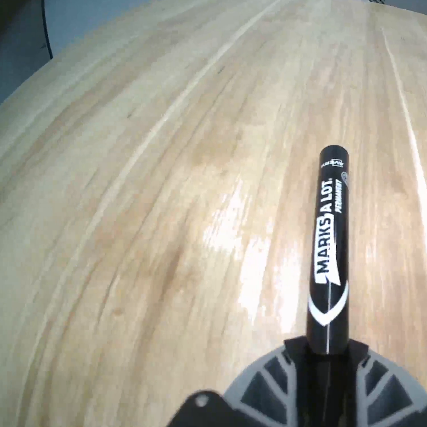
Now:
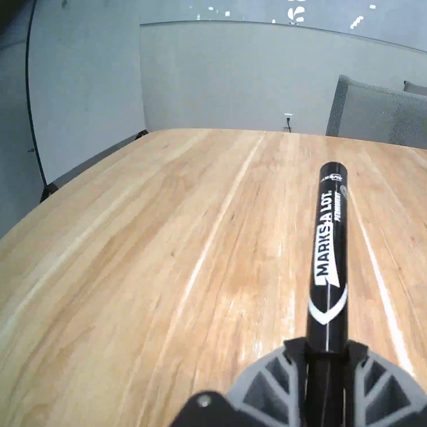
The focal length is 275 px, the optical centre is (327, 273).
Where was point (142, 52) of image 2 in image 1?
out of view
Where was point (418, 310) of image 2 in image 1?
out of view
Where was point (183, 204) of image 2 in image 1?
[162, 58]
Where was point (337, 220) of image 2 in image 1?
moved
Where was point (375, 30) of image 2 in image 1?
out of view
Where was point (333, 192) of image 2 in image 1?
moved
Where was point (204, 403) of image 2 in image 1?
on the gripper
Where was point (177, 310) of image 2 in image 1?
[112, 187]
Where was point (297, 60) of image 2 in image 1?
out of view
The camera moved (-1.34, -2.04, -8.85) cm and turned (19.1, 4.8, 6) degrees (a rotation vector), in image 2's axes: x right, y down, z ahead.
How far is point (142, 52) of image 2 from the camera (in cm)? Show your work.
Match in image 1: out of view, so can't triangulate
Estimated depth ≈ 183.1 cm
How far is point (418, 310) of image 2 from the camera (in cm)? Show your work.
Match in image 1: out of view, so can't triangulate
Estimated depth ≈ 27.7 cm
